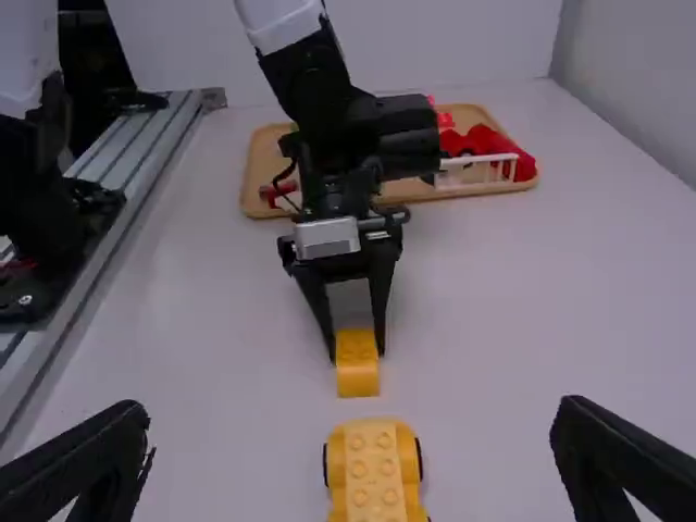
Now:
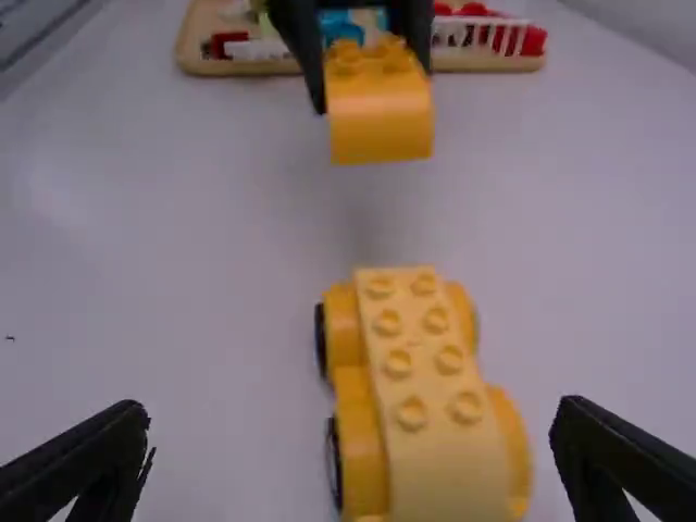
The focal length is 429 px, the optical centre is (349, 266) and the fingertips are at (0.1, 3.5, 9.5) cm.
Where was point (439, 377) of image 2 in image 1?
[382, 507]
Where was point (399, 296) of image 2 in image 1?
[368, 449]
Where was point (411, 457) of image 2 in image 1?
out of view
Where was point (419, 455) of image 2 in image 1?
out of view
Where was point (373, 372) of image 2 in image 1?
[347, 499]
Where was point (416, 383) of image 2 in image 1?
[368, 510]
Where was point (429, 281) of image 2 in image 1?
[388, 437]
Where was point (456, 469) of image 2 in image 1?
out of view
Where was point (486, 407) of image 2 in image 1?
out of view
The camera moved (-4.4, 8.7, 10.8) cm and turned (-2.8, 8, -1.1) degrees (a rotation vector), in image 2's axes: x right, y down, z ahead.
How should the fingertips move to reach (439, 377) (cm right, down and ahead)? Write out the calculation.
Same point in image 1: (382, 507)
Lens distortion: small
Corrected for the turn = (382, 507) rotated by (2.8, -8, 1.1) degrees = (318, 480)
Disparity in x = 318 - 439 = -121 px
Pixels from centre = 318 - 349 = -31 px
Depth = (focal length · move right - pixels from centre · move ahead) / disparity = (429 · (-4.4) - (-31) · 10.8) / (-121) = (-1887.6 - (-334.8)) / (-121) = -1552.8 / (-121) = 12.8 cm
Right of the camera = (x - centre x) · depth / focal length = (439 - 349) · 12.8 / 429 = 2.7 cm
Down from the camera = (y - centre y) · depth / focal length = (377 - 266) · 12.8 / 429 = 3.3 cm
Offset = (right, down, depth) - fingertips = (2.7, 3.3, 12.8) - (0.1, 3.5, 9.5) = (2.6, -0.2, 3.3) cm
Between the fingers? no
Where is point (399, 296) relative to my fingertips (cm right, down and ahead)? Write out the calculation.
Same point in image 1: (368, 449)
Lens distortion: small
Corrected for the turn = (368, 449) rotated by (2.8, -8, 1.1) degrees = (305, 425)
Disparity in y = 425 - 296 = 129 px
Pixels from centre = 425 - 266 = 159 px
Depth = (focal length · move down - pixels from centre · move ahead) / disparity = (429 · 8.7 - 159 · 10.8) / 129 = (3732.3 - 1717.2) / 129 = 2015.1 / 129 = 15.6 cm
Right of the camera = (x - centre x) · depth / focal length = (399 - 349) · 15.6 / 429 = 1.8 cm
Down from the camera = (y - centre y) · depth / focal length = (296 - 266) · 15.6 / 429 = 1.1 cm
Offset = (right, down, depth) - fingertips = (1.8, 1.1, 15.6) - (0.1, 3.5, 9.5) = (1.7, -2.4, 6.1) cm
Between the fingers? no
